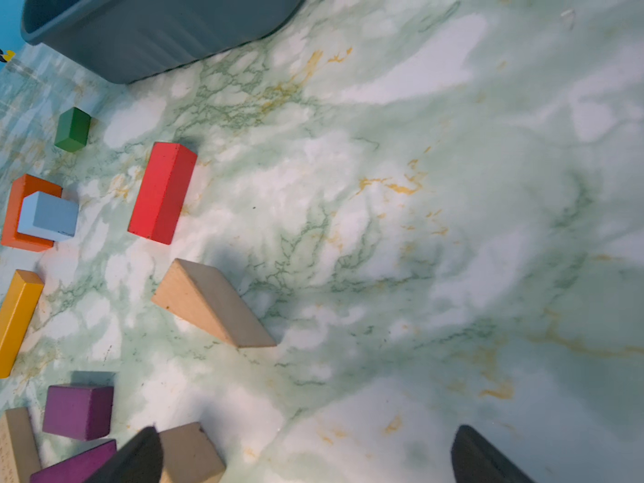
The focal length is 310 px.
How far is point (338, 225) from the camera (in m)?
0.145
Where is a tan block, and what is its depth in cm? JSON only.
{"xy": [192, 469], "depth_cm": 13.7}
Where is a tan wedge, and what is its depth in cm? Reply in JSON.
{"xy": [208, 303], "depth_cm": 13.5}
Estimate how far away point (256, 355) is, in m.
0.153
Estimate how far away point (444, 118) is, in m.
0.131
